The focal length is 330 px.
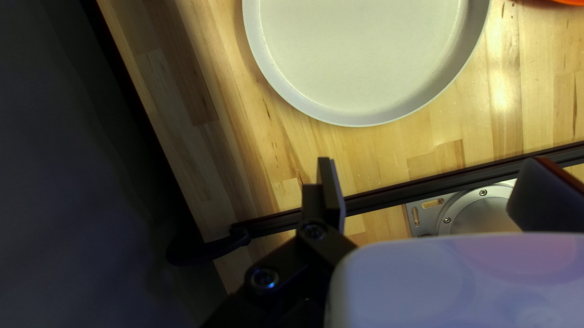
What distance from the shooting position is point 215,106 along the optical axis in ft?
1.277

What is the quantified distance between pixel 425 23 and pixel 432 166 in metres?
0.168

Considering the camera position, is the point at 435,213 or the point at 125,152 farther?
the point at 125,152

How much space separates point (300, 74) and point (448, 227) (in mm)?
276

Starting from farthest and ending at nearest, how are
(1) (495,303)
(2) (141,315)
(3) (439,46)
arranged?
(2) (141,315), (3) (439,46), (1) (495,303)

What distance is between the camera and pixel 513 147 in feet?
1.300

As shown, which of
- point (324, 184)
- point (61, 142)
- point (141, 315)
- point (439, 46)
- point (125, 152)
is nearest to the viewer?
point (324, 184)

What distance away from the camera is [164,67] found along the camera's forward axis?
375 millimetres

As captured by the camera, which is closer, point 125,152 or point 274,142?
point 274,142

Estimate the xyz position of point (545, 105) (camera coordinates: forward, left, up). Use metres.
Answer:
(0.376, -0.295, 0.077)

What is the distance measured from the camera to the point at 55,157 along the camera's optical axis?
37.5 cm

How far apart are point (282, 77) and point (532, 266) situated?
1.079 feet

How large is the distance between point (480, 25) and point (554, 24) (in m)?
0.087

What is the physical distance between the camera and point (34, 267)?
1.044 ft

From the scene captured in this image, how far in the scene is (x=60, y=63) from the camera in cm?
41.6

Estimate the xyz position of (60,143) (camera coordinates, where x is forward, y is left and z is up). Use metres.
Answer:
(0.387, 0.276, 0.035)

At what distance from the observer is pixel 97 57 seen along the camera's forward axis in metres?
0.459

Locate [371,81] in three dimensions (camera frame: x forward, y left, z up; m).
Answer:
(0.369, -0.091, 0.103)

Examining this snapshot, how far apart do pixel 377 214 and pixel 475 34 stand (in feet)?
0.777

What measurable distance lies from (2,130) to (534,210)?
43.6cm

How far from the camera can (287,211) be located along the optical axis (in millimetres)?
436

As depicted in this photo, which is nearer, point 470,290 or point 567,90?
point 470,290

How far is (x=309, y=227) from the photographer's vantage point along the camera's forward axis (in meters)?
0.105
